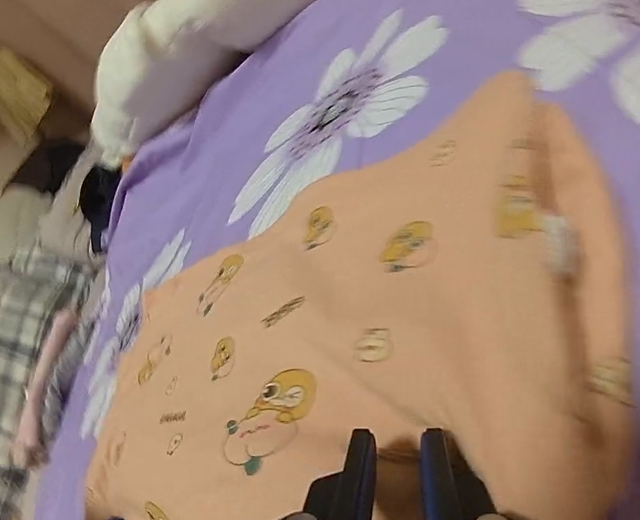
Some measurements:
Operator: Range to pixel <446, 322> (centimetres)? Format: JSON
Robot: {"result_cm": 12.3}
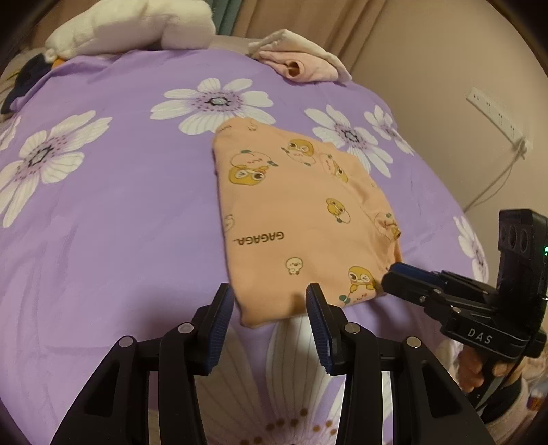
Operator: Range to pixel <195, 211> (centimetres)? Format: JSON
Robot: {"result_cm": 17.7}
